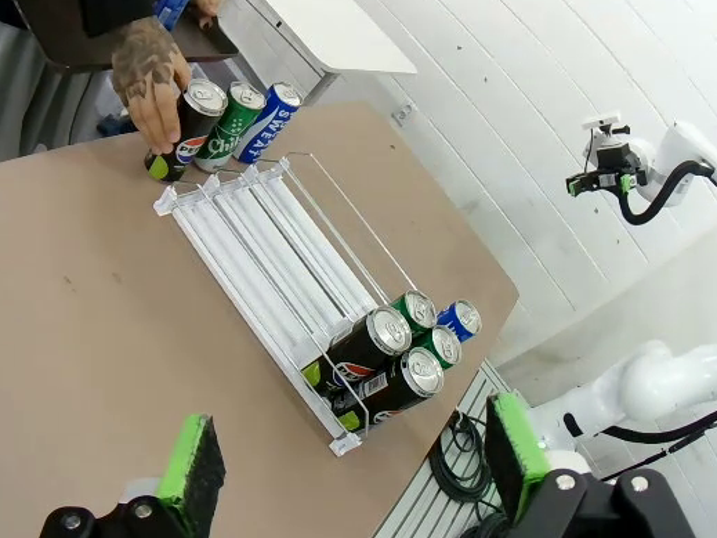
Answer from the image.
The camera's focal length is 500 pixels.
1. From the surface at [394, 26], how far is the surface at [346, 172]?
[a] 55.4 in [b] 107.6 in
[a] 55.4 in
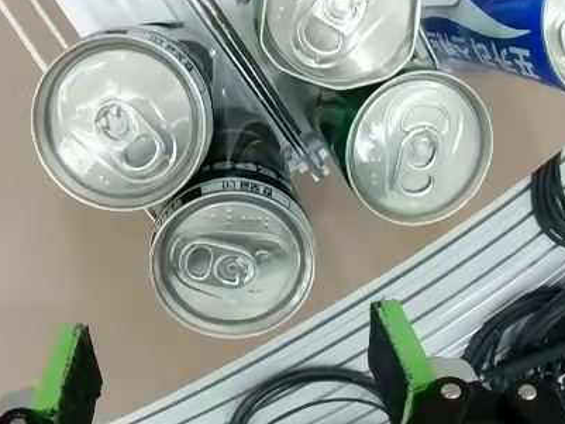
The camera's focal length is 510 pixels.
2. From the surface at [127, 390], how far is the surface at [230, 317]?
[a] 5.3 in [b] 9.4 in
[b] 9.4 in
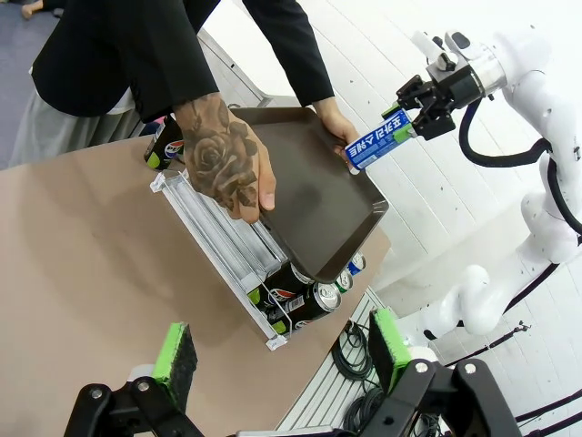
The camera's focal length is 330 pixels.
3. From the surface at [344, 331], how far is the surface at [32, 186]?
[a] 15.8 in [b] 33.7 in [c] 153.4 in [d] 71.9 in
[b] 33.7 in
